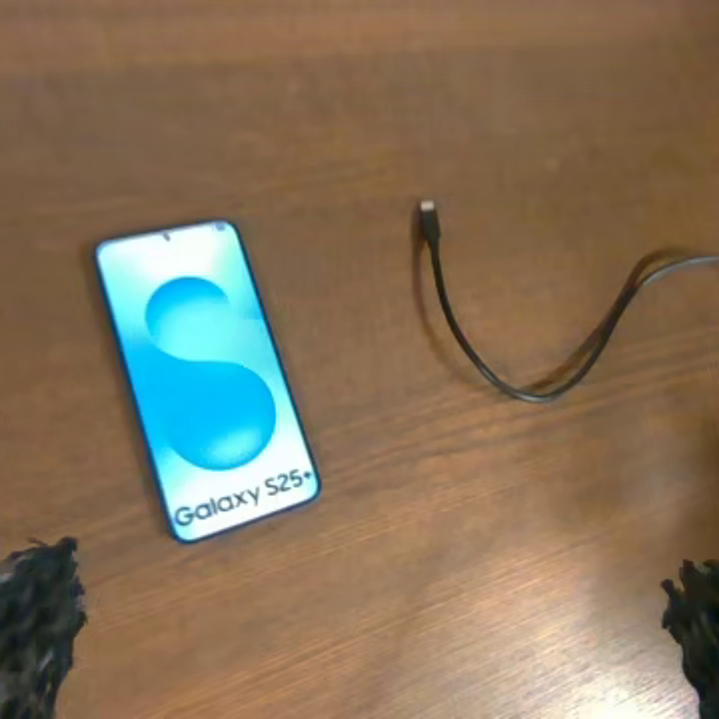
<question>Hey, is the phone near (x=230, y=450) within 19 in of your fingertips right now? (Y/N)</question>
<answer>Y.</answer>
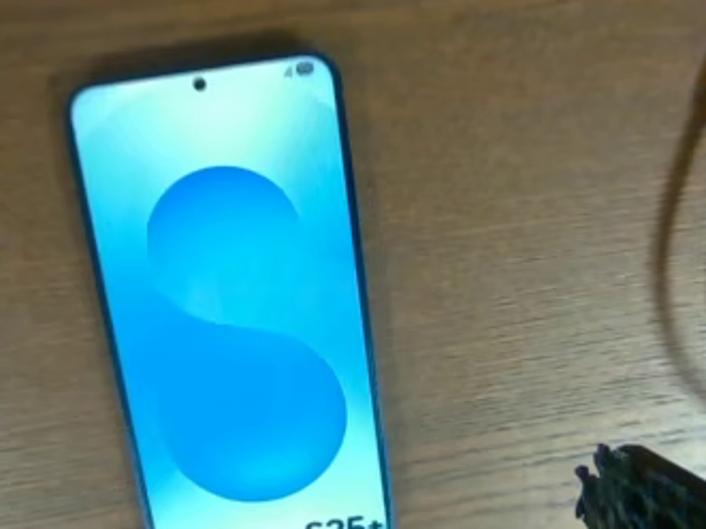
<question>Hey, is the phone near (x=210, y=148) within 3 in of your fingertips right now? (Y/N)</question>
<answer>N.</answer>
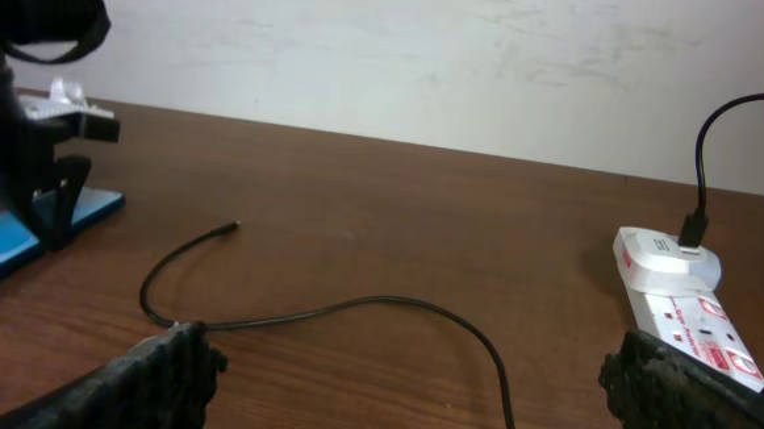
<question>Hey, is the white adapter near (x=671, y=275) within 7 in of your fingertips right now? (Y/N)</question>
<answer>N.</answer>
